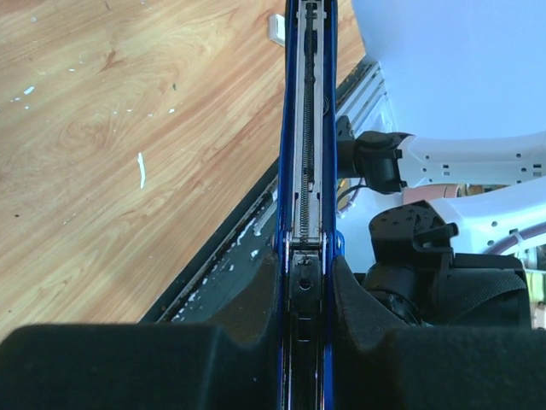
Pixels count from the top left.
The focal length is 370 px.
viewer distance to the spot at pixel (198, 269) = 428 mm
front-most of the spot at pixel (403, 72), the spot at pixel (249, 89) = the spot at pixel (249, 89)
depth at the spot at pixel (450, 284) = 262 mm
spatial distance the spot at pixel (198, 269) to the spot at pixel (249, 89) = 236 mm
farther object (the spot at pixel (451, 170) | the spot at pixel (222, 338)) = the spot at pixel (451, 170)
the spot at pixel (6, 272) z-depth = 290 mm
